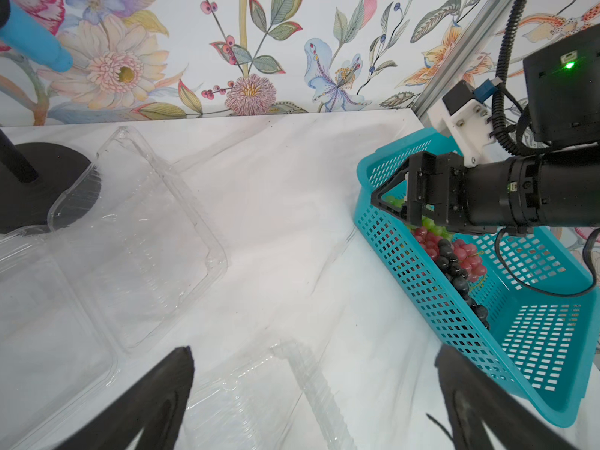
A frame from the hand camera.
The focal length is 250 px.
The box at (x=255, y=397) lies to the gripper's left.
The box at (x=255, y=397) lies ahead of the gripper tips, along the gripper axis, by 0.10 meters.
